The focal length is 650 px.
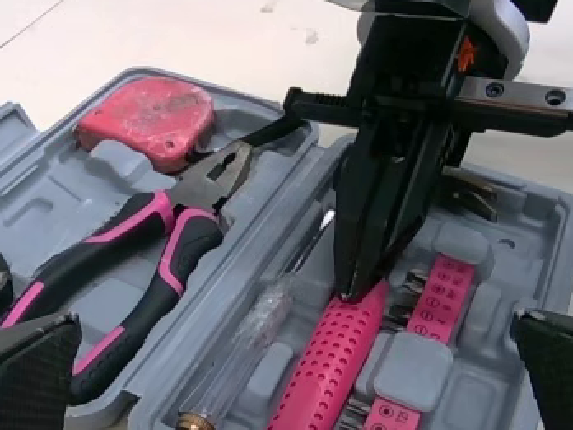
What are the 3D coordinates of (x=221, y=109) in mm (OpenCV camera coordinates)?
(-35, -54, 347)

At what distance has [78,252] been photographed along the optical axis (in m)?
0.26

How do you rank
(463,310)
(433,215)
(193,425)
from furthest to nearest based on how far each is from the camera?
1. (433,215)
2. (463,310)
3. (193,425)

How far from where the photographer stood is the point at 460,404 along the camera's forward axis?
8.80 inches

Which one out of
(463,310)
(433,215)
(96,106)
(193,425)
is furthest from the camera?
(96,106)

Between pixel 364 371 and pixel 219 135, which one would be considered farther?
pixel 219 135

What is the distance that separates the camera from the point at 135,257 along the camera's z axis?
10.75 inches

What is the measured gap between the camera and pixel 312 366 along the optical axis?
8.75 inches

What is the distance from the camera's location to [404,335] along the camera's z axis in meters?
0.23

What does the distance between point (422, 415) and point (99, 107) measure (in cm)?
22.1

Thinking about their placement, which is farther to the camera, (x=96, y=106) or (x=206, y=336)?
(x=96, y=106)

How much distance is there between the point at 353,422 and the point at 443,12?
13.4cm

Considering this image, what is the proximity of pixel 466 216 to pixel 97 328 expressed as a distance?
168 mm

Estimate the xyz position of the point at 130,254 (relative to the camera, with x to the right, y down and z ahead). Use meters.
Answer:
(-0.067, 0.017, 0.274)

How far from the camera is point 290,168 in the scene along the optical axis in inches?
12.19

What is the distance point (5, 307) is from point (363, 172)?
0.15m

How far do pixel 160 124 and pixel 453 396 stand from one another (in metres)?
0.19

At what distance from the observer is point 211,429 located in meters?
0.21

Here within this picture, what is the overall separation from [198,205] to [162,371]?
0.09 meters

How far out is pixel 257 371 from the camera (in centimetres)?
22.9

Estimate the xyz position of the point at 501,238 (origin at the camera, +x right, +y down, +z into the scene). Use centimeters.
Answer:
(9.4, 1.1, 28.9)

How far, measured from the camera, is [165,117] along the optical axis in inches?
13.03
